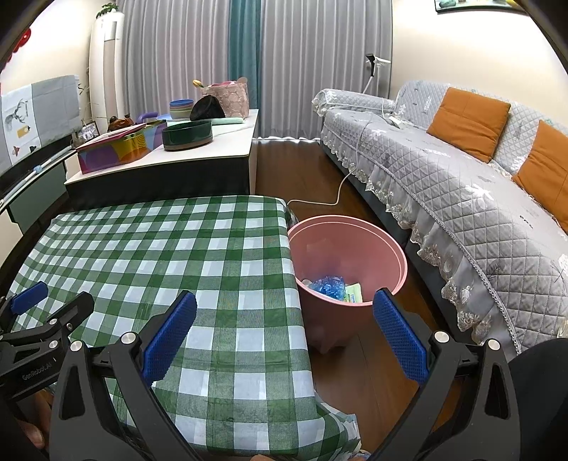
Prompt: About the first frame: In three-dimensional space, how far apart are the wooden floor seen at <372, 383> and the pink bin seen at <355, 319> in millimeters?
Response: ~252 mm.

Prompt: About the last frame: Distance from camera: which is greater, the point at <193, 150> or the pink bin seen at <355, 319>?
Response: The point at <193, 150>.

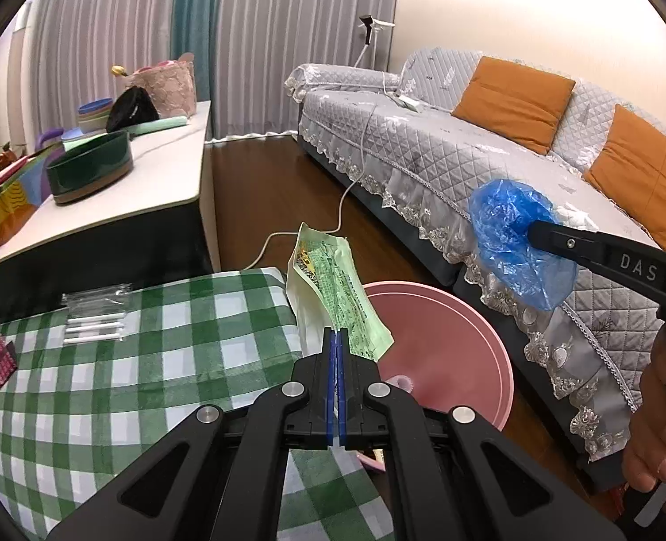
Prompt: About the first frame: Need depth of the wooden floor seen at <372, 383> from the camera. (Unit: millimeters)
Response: ~409 mm.

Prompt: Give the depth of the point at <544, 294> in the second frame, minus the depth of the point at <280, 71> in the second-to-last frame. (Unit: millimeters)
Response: -1639 mm.

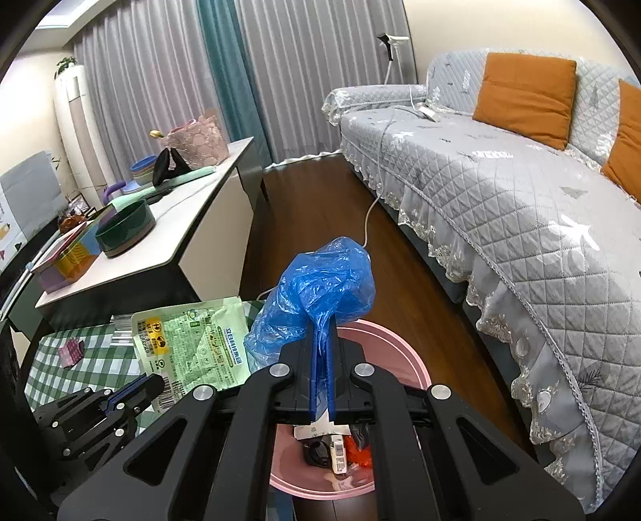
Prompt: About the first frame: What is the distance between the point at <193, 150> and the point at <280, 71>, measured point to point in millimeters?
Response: ~1931 mm.

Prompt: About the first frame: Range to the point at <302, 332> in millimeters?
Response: ~235 mm.

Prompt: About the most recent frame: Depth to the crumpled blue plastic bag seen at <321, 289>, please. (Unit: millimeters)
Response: ~116 mm.

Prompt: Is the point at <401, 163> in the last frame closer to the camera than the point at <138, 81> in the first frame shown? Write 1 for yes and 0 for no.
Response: 1

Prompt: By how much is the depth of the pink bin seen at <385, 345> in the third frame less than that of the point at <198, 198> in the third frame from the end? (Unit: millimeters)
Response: 152 mm.

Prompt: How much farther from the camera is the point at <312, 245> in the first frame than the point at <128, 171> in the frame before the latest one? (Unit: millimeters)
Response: 218 mm.

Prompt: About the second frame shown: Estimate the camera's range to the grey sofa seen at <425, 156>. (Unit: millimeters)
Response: ~620 mm.

